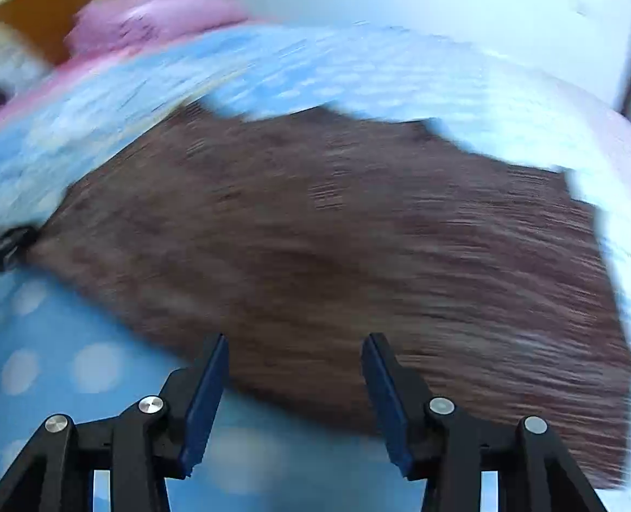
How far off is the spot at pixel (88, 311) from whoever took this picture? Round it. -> 15 centimeters
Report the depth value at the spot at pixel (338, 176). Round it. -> 24 centimeters
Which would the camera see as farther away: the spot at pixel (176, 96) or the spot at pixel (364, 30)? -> the spot at pixel (364, 30)
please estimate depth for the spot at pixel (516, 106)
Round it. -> 43 centimeters
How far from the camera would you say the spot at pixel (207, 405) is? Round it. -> 8 centimeters
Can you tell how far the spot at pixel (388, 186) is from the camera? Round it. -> 23 centimeters
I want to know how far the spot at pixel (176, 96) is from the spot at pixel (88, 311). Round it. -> 34 centimeters
